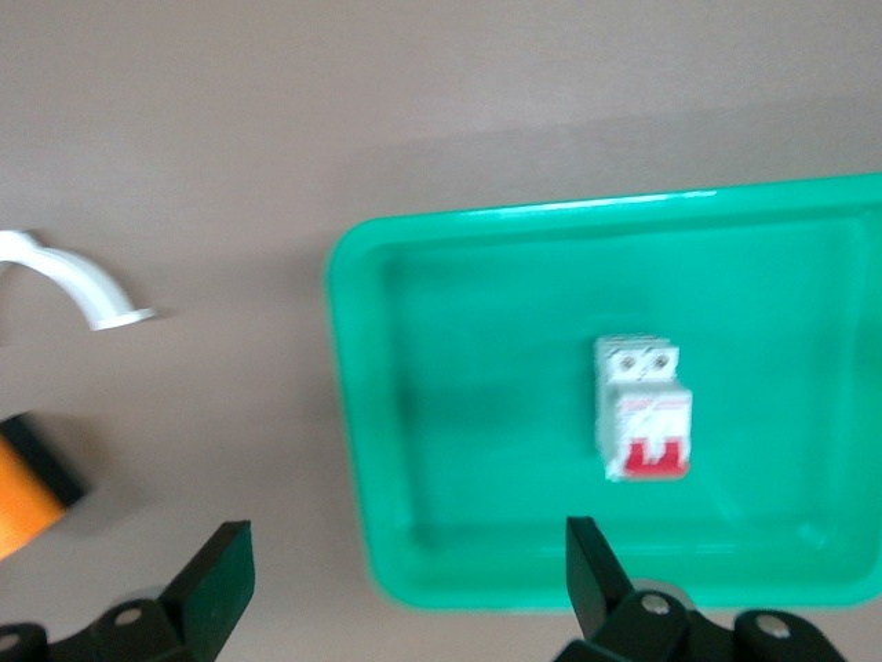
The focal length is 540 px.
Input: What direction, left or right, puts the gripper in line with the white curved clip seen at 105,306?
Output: left
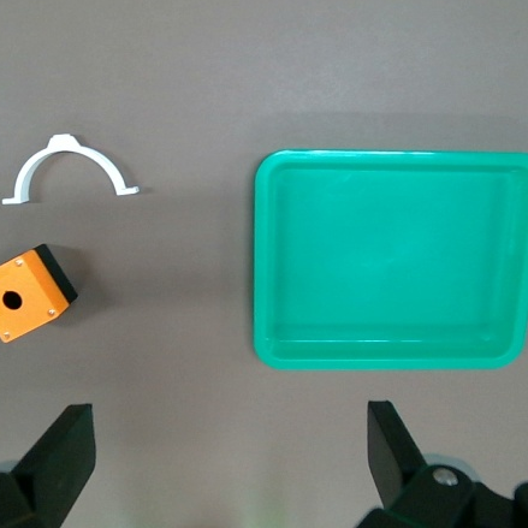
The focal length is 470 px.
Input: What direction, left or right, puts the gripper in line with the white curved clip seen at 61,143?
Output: left
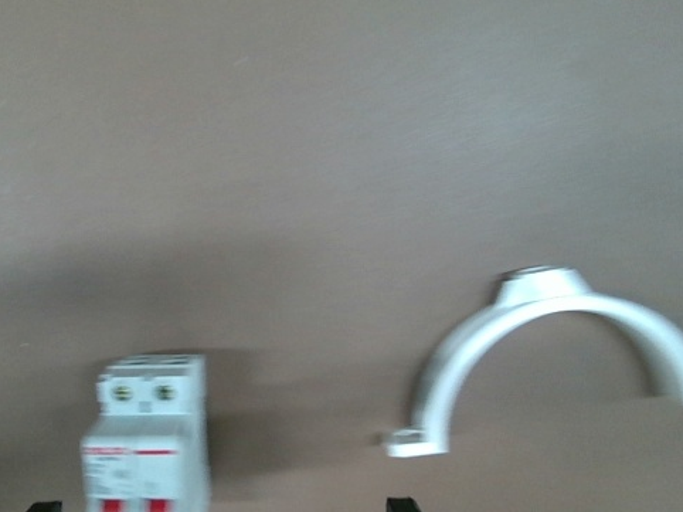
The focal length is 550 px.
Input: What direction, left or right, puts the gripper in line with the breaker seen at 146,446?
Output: left
